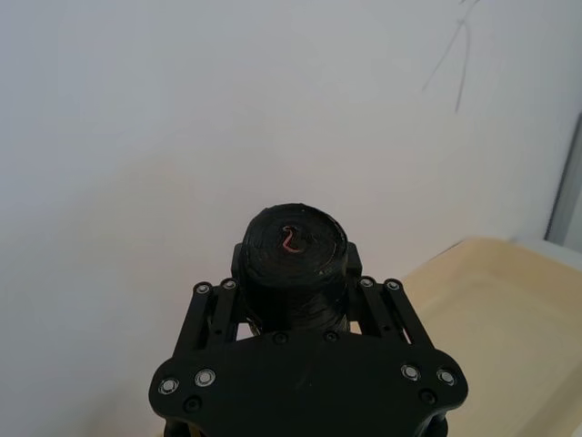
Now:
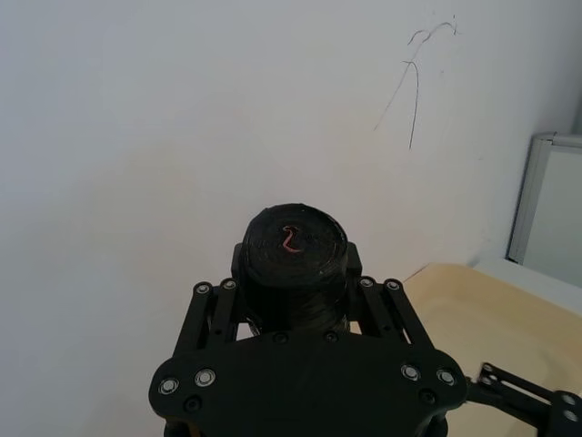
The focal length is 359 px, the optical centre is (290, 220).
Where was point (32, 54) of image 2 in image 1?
out of view
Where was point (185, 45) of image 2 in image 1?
out of view
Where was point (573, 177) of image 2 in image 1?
out of view
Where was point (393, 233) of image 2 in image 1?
[435, 199]
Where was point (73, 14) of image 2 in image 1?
out of view
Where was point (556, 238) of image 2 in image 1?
out of view
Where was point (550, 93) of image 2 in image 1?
out of view
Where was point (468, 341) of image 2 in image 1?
[504, 314]
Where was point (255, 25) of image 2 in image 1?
out of view
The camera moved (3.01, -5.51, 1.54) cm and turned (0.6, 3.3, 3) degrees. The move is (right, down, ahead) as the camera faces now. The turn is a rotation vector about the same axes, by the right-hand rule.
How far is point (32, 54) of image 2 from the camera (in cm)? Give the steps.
Match in image 1: out of view, so can't triangulate
Depth: about 20.0 cm
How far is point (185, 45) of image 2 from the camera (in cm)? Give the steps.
Match in image 1: out of view, so can't triangulate
Depth: about 24.7 cm
